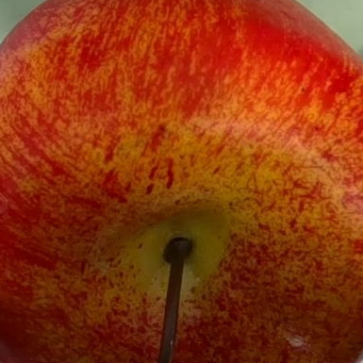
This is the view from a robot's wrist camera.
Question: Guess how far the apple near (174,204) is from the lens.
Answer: 7.9 cm

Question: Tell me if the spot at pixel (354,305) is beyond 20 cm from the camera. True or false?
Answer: false

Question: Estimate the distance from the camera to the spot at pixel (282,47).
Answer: 8.1 cm

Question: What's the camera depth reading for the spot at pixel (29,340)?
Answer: 8.5 cm

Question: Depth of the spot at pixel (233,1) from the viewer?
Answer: 8.3 cm

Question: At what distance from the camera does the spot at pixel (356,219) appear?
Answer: 8.4 cm

